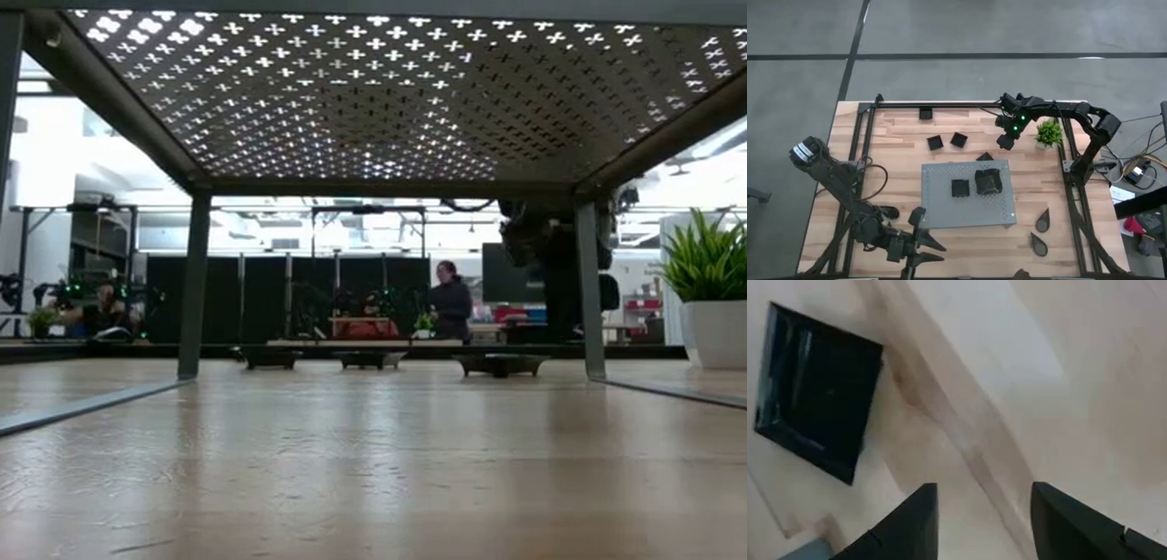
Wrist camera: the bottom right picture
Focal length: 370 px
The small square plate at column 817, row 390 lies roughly 0.110 m from the fingertips.
